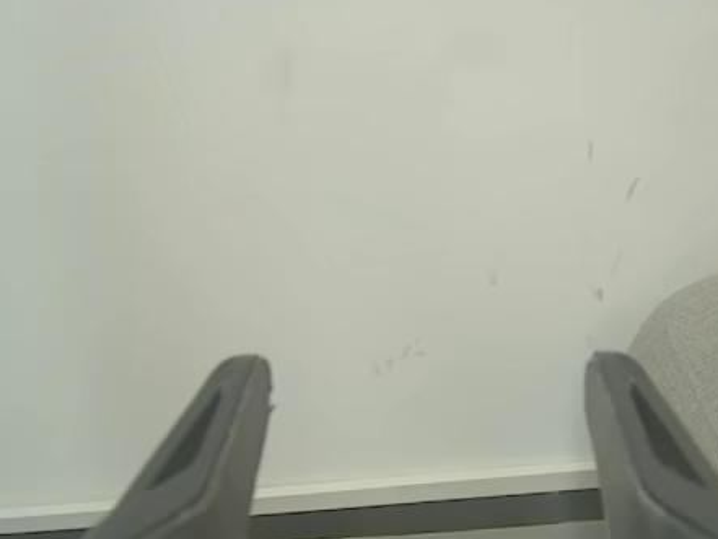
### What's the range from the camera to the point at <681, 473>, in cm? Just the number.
8.8

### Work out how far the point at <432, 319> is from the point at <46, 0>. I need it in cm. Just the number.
40.2

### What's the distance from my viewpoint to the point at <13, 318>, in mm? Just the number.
781

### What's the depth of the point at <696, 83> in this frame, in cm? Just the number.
60.5

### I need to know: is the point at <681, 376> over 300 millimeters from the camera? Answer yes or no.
yes

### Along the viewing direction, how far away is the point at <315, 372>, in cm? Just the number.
75.3

